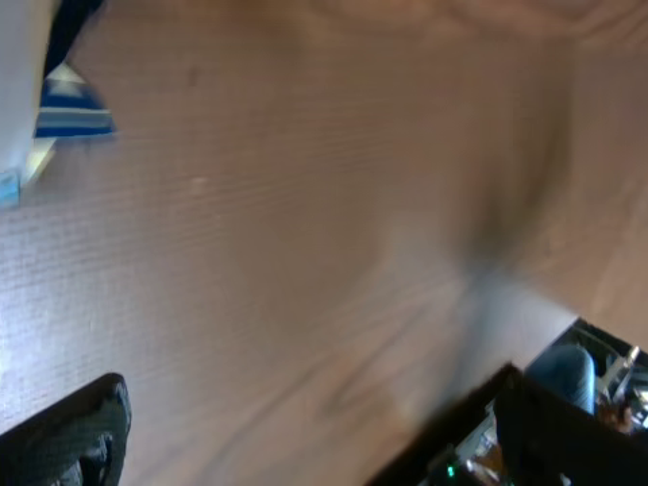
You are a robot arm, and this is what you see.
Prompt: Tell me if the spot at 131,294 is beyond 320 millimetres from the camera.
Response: nope

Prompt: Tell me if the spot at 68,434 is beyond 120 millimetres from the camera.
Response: nope

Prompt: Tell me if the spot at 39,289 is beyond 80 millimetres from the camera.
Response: yep

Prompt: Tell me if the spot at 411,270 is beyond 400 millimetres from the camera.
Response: nope

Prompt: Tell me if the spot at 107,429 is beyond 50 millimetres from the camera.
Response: yep

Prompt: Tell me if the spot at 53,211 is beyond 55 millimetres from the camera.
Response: yep

